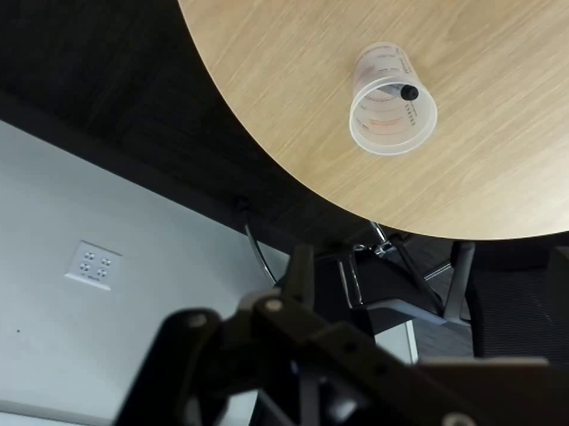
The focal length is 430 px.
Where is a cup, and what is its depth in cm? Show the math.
Position in the image: (377, 63)
Endpoints: (393, 44), (393, 155)
Span in pixels = 155 − 44 = 111 px
Actual span ≈ 12.6 cm
Depth = focal length × actual span ÷ span in pixels = 430 × 12.6 ÷ 111 = 48.8 cm
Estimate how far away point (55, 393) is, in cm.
98.0
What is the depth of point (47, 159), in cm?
125.6
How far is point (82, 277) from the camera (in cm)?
115.3
